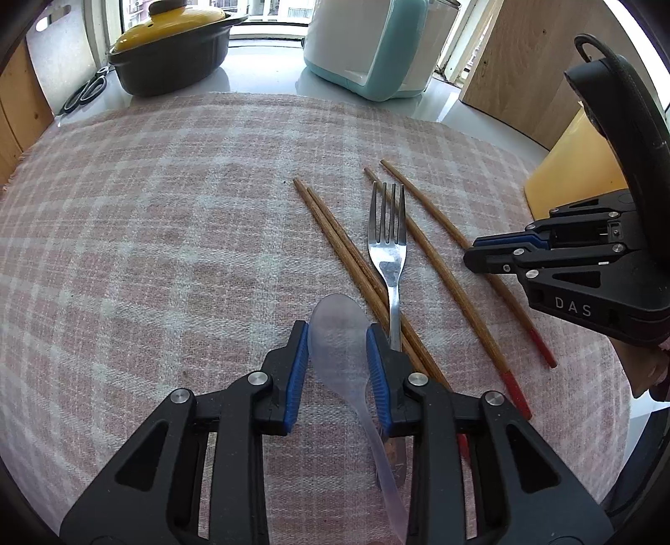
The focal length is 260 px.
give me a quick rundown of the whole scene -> A black gripper with blue pads reaches over a checked cloth with utensils laid on it, and a second black gripper comes in from the right. Behind the cloth, a dark pot with a yellow lid, scissors and a white-and-teal appliance sit near a window.
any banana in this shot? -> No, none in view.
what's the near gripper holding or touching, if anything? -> Its open jaws are on either side of a translucent spoon, but it doesn't look clearly gripped.
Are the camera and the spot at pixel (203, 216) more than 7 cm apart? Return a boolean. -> True
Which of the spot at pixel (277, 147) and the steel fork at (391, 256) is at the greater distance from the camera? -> The spot at pixel (277, 147)
